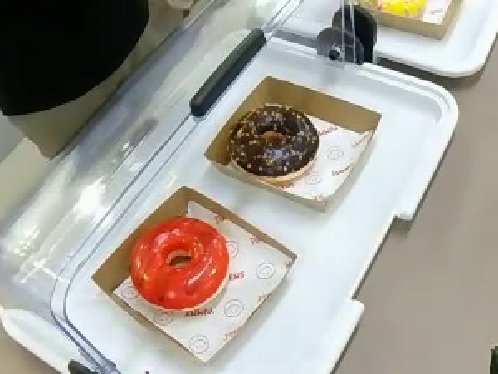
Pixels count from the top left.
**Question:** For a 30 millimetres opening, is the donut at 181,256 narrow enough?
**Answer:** no

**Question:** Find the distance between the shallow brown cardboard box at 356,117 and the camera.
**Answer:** 639 millimetres

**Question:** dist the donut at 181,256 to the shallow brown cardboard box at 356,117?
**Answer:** 239 millimetres

